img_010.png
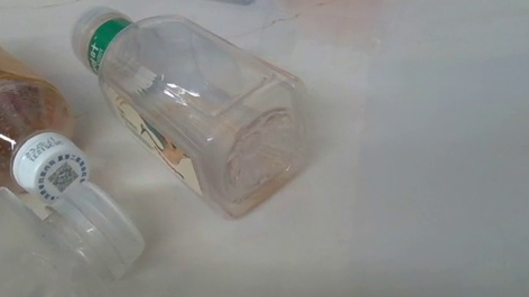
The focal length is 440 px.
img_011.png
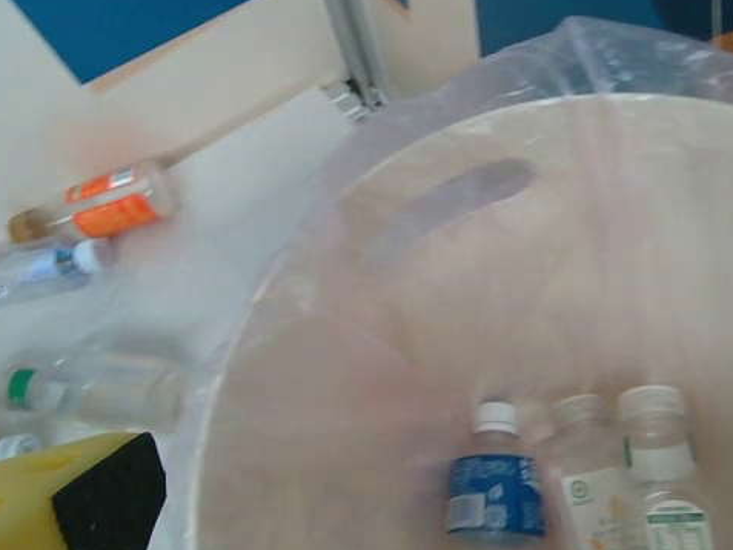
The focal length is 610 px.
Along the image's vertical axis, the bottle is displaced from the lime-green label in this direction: up.
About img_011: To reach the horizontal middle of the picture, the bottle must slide right.
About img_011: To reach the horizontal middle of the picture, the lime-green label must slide right.
